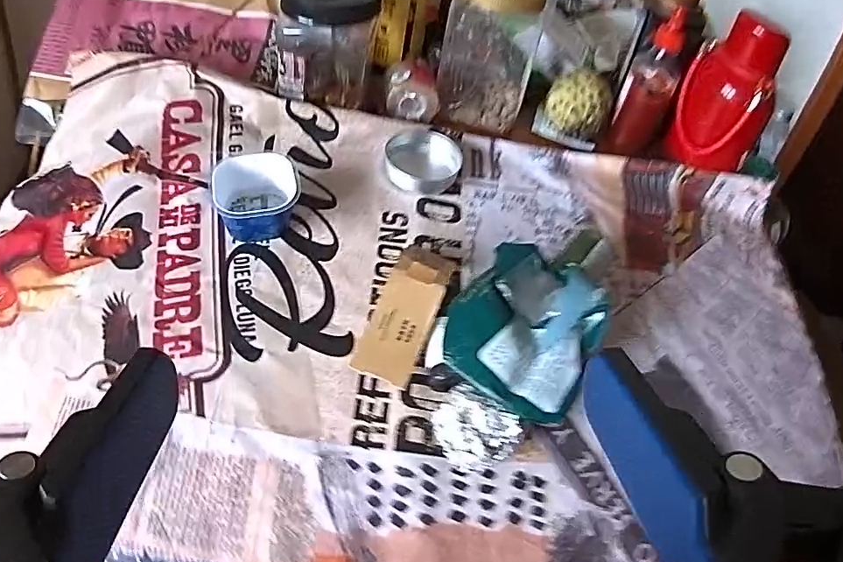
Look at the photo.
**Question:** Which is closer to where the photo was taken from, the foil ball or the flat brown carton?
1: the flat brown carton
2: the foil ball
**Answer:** 2

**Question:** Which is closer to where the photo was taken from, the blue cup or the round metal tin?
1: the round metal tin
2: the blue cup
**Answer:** 2

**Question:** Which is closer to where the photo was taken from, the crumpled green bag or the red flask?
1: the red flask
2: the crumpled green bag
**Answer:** 2

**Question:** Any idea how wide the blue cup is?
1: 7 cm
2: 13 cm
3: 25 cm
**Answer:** 1

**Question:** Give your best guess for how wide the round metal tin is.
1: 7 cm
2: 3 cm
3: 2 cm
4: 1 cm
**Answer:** 1

